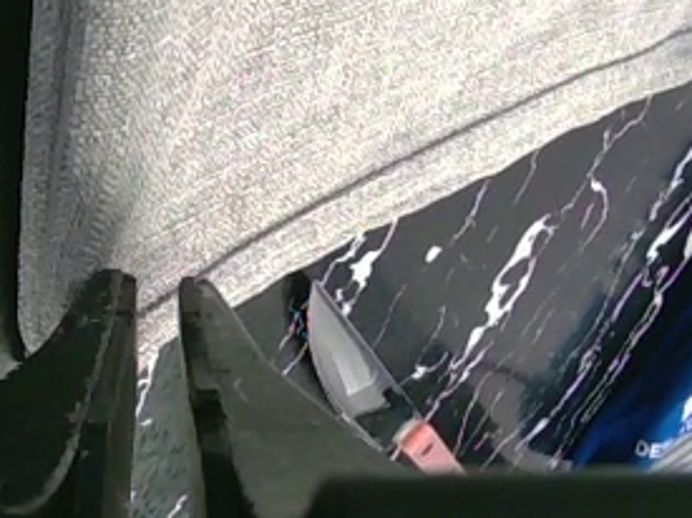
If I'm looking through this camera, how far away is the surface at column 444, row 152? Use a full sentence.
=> Seen from the camera, the surface at column 444, row 152 lies at a depth of 21.9 cm.
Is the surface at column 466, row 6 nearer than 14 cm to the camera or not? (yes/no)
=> no
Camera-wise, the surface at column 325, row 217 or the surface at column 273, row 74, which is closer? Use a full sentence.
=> When the surface at column 325, row 217 and the surface at column 273, row 74 are compared by distance to the camera, the closer is the surface at column 273, row 74.
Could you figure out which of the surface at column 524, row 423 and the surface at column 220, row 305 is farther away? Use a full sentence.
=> Of the surface at column 524, row 423 and the surface at column 220, row 305, the more distant from the viewpoint is the surface at column 524, row 423.
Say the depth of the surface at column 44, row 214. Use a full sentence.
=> The camera sees the surface at column 44, row 214 at a depth of 13.9 cm.
